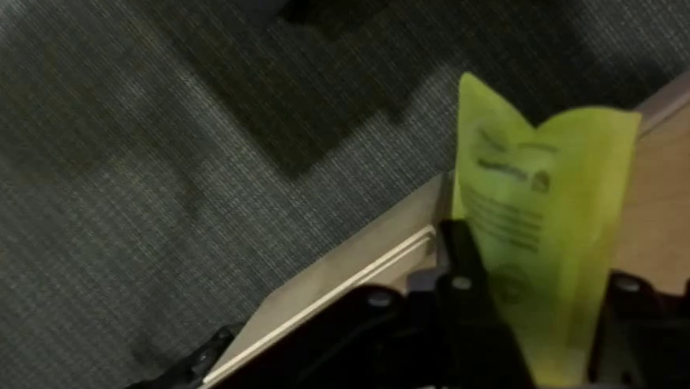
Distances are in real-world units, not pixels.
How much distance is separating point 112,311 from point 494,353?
125.7cm

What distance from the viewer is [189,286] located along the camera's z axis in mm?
1176

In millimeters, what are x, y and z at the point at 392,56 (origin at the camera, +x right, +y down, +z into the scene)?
(82, -233, 982)

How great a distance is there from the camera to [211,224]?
1.127 metres

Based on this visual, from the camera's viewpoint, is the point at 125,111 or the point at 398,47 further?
the point at 125,111

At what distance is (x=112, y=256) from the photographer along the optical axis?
118.9 centimetres

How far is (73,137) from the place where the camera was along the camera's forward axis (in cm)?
112.6

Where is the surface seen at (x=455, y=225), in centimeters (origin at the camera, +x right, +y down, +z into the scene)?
(3.1, 0.9, 15.8)

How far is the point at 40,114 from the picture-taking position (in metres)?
1.124

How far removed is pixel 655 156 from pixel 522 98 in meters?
0.813

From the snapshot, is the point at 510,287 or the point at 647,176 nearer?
the point at 510,287

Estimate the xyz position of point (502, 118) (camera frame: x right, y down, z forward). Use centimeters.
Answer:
(4.0, -1.9, 14.6)

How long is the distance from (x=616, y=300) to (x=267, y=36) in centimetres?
95.6

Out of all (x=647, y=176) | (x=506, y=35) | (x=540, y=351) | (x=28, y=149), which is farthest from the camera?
(x=28, y=149)

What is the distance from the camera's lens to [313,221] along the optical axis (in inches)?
42.84

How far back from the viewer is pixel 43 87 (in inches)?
43.60

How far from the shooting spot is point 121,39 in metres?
1.052

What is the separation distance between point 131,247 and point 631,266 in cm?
110.5

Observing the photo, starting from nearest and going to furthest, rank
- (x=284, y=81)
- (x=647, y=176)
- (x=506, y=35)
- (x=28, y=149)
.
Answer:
(x=647, y=176) → (x=506, y=35) → (x=284, y=81) → (x=28, y=149)

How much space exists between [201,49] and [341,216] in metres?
0.381

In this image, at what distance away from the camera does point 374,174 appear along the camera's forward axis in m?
1.042

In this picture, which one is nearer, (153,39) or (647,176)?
(647,176)

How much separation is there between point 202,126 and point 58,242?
40.2 cm
